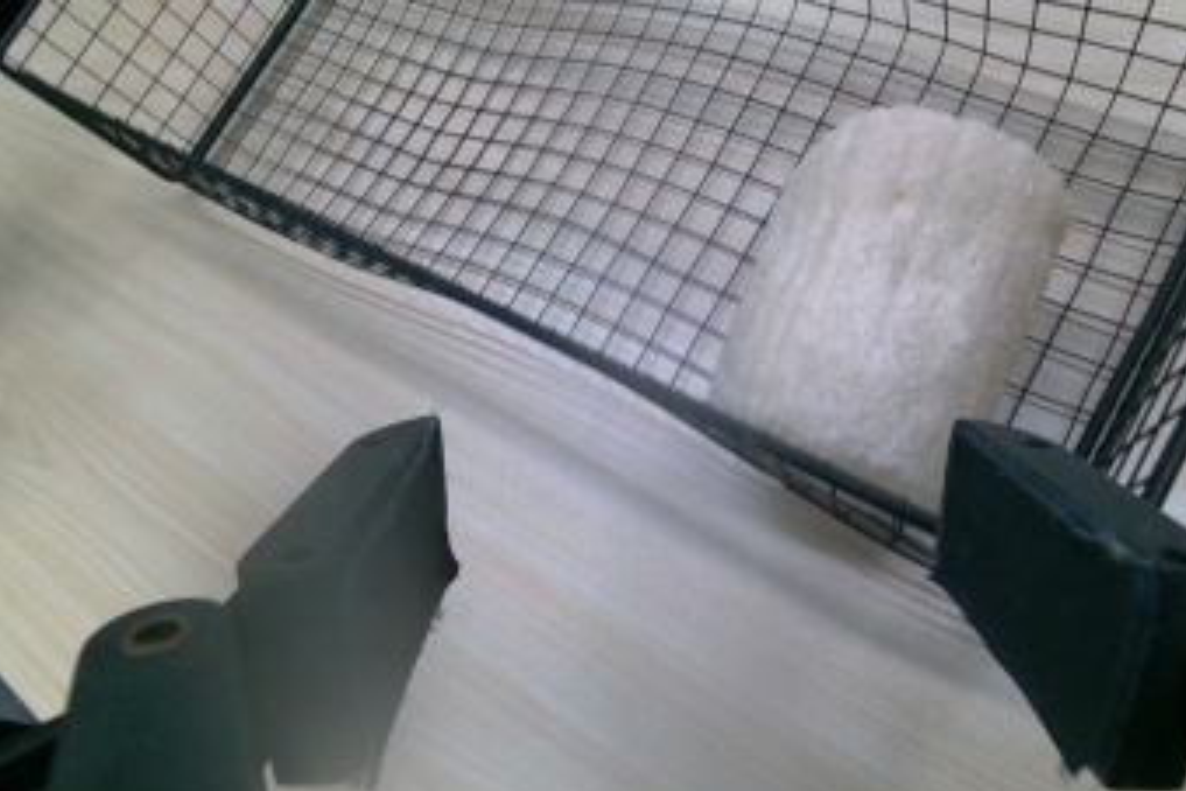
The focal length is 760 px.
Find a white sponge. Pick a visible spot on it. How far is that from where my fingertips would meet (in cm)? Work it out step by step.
Where the fingertips would meet: at (685, 463), depth ~ 11.2 cm
White sponge: at (890, 285), depth ~ 15.6 cm
Ahead = object depth - fingertip depth = 15.6 - 11.2 = 4.4 cm
Right of the fingertips ~ 4.6 cm
Down from the fingertips ~ -3.4 cm
Total distance = sqrt(ahead**2 + right**2 + down**2) = sqrt(4.4**2 + 4.6**2 + (-3.4)**2) = 7.2 cm
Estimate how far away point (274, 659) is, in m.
0.068
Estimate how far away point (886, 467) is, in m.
0.150
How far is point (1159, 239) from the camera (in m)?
0.201
